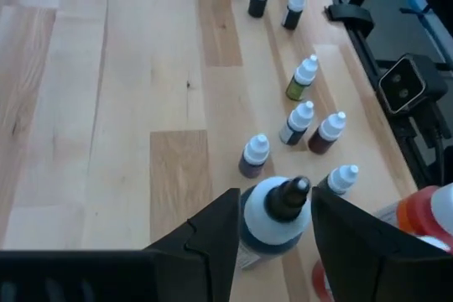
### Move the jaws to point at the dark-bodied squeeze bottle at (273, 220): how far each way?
Left 2 millimetres; down 7 millimetres

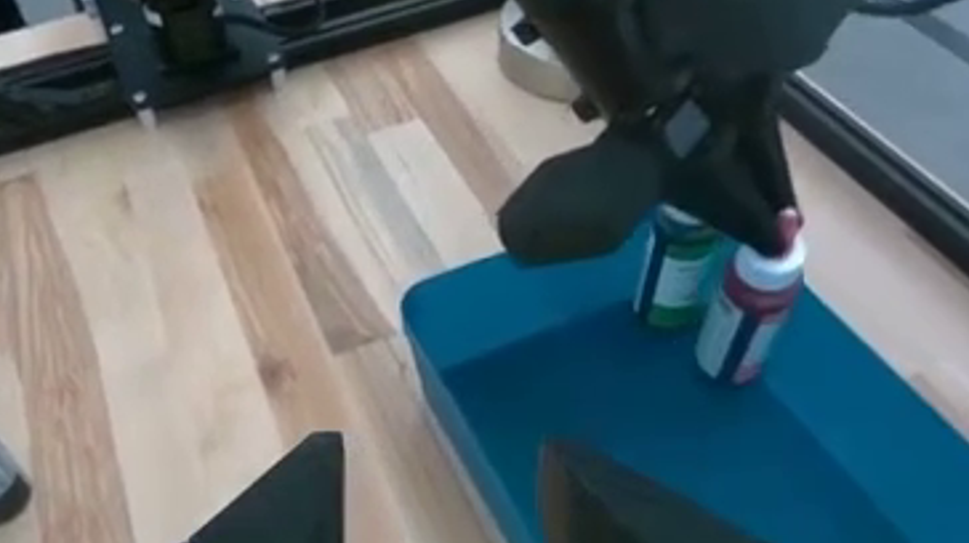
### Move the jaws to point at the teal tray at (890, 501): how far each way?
Right 239 millimetres; down 167 millimetres

